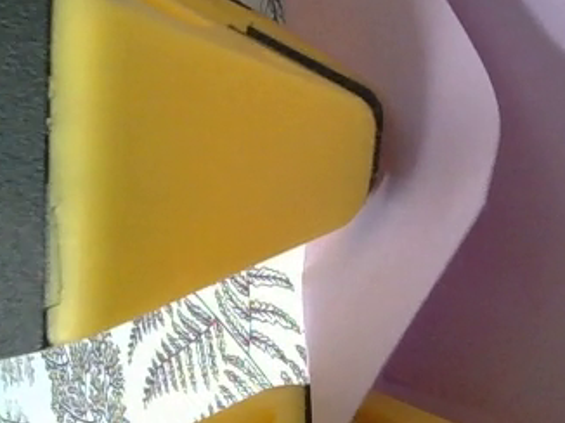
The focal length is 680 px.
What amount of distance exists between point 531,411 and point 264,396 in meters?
0.036

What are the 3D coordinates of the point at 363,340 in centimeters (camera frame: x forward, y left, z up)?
(9.4, -1.1, -1.8)

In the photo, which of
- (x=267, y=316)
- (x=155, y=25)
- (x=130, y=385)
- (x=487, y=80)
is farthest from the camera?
(x=130, y=385)

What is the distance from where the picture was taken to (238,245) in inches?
2.91

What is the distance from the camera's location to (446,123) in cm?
9.0

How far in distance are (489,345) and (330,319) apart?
0.023 metres

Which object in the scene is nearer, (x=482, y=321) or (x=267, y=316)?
(x=482, y=321)

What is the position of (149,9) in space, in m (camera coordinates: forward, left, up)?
(0.065, 0.013, 0.020)

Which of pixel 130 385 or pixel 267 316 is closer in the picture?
pixel 267 316

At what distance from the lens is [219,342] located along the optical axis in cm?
15.4

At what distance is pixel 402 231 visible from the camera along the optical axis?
0.313 feet

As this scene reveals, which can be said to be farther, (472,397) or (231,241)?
(472,397)

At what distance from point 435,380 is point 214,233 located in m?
0.050

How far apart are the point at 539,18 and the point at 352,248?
0.042 meters

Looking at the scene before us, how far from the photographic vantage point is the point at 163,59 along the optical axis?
0.063 m

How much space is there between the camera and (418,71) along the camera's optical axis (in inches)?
3.67

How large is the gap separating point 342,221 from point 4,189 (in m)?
0.038

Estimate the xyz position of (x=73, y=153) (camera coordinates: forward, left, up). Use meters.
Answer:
(0.062, 0.019, 0.005)

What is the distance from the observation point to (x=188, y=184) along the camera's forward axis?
6.8 cm

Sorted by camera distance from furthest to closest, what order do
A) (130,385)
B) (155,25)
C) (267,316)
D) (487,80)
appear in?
1. (130,385)
2. (267,316)
3. (487,80)
4. (155,25)

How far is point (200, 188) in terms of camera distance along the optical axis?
6.9 centimetres

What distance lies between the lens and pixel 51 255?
2.59 inches

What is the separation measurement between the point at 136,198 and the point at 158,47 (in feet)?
0.047
